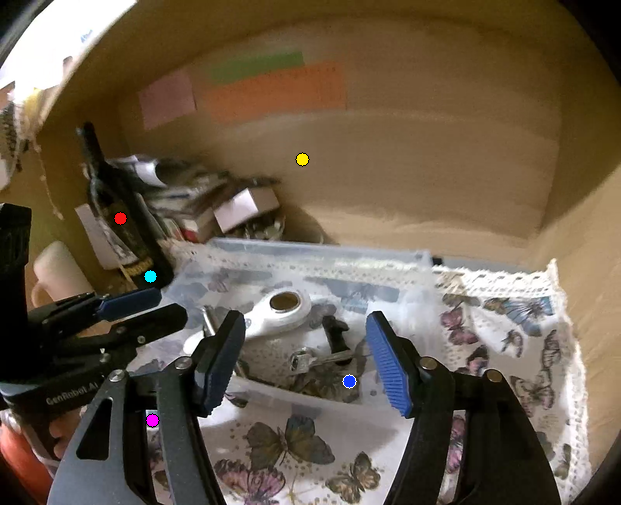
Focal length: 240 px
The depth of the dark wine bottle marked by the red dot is 256 mm.
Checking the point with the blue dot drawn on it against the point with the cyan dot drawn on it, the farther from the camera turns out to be the point with the cyan dot drawn on it.
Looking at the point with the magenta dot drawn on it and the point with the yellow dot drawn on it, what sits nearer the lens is the point with the magenta dot drawn on it.
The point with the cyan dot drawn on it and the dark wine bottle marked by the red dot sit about 105 mm from each other.
